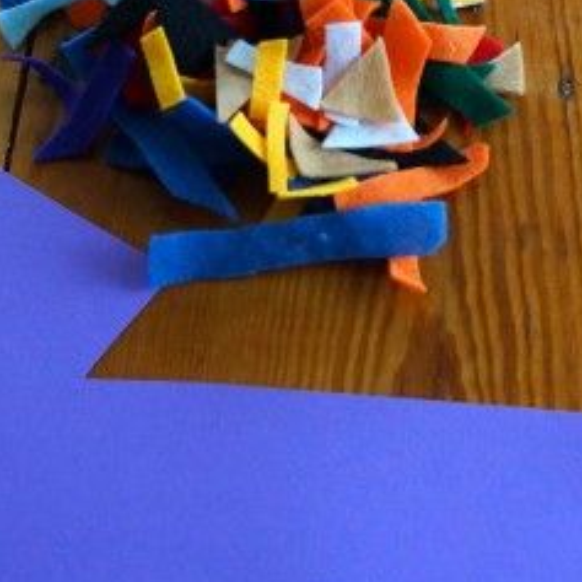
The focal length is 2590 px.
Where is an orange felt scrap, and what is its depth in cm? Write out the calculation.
Pixel: (418, 182)
Edge pixels: (337, 205), (489, 160)
Apparent size = √((489 − 337)² + (205 − 160)²) = 159 px
Real size ≈ 5.0 cm
Depth = focal length × real size ÷ apparent size = 2590 × 5.0 ÷ 159 = 81.4 cm
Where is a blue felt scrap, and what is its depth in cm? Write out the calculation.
Pixel: (298, 244)
Edge pixels: (148, 263), (445, 222)
Apparent size = √((445 − 148)² + (263 − 222)²) = 300 px
Real size ≈ 9.4 cm
Depth = focal length × real size ÷ apparent size = 2590 × 9.4 ÷ 300 = 81.2 cm
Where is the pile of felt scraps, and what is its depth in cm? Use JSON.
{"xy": [288, 30], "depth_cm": 85.4}
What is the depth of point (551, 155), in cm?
83.1
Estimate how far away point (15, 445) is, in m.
0.789
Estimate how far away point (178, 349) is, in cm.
80.3
